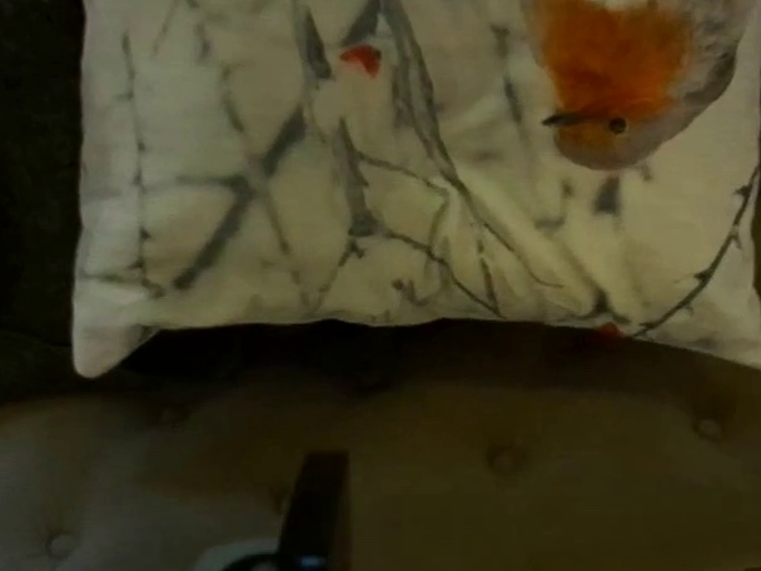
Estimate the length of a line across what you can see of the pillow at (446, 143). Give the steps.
Physical size: about 39.2 cm
Edges: (83, 145), (757, 143)
Size in pixels = sqrt((757 - 83)^2 + (145 - 143)^2) = 674 px
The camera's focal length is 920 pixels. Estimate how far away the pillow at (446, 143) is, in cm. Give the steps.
Depth = focal length * physical size / size in pixels = 920 * 39.2 / 674 = 53.5 cm
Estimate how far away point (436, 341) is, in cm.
73.1
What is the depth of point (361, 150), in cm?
50.6
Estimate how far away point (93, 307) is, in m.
0.546
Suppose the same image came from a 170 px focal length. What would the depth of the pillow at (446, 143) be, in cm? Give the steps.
Depth = focal length * physical size / size in pixels = 170 * 39.2 / 674 = 9.9 cm
